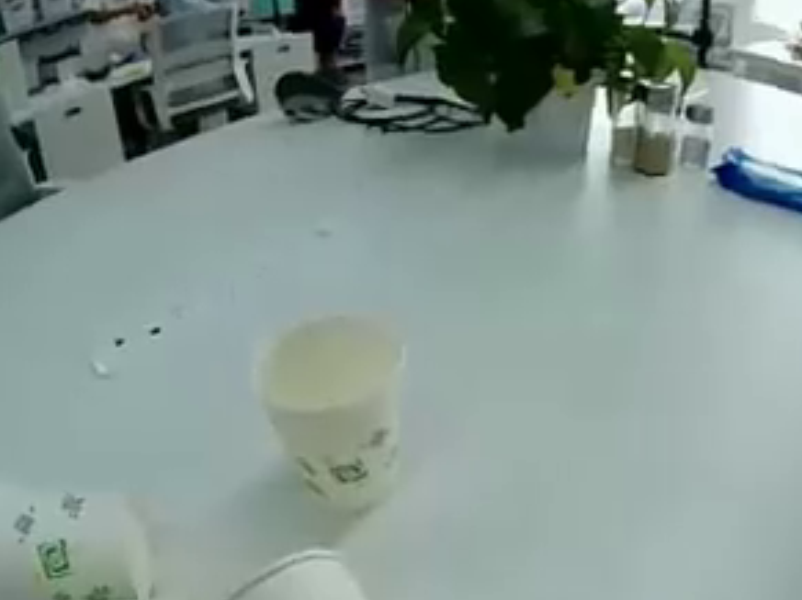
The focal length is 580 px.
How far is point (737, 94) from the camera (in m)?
1.303
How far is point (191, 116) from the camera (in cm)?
244.1
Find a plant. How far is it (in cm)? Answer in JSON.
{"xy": [519, 34], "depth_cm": 58.5}
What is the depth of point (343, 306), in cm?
45.4
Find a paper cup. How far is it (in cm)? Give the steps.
Pixel: (332, 372)
Edge pixels: (324, 497), (334, 319)
Size in the image = √((334 − 324)² + (497 − 319)²) = 178 px
Actual size ≈ 9.1 cm
Distance from the camera = focal length × actual size / size in the image = 580 × 9.1 / 178 = 29.7 cm
